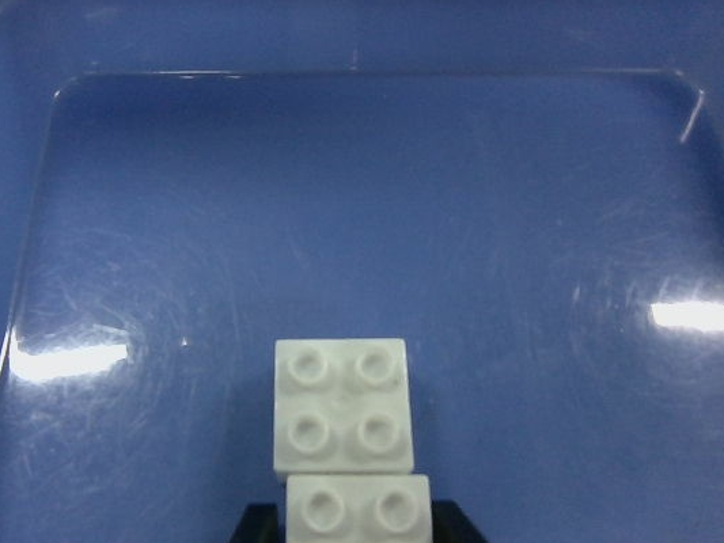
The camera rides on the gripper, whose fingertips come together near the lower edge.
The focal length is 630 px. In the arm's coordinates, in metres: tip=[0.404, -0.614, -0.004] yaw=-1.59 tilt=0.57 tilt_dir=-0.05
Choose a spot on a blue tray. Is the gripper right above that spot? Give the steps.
Blue tray: pixel (152, 183)
Spot straight below the gripper: (348, 539)
Offset right in the picture ≈ -0.056 m
Offset up in the picture ≈ 0.106 m
Picture right, in the arm's axes = (cos(yaw), sin(yaw)) = (cos(-1.59), sin(-1.59)) = (-0.019, -1.000)
Picture up, in the arm's axes = (-sin(yaw), cos(yaw)) = (1.000, -0.019)
Move = offset right × picture right + offset up × picture up = -0.056 × (-0.019, -1.000) + 0.106 × (1.000, -0.019) = (0.107, 0.054) m
Target = tip + move = (0.404, -0.614) + (0.107, 0.054) = (0.511, -0.560) m
Length of the move = √(0.107² + 0.054²) = 0.120 m
Lined up (within 0.02 m)? 0.120 ≥ 0.02, so no
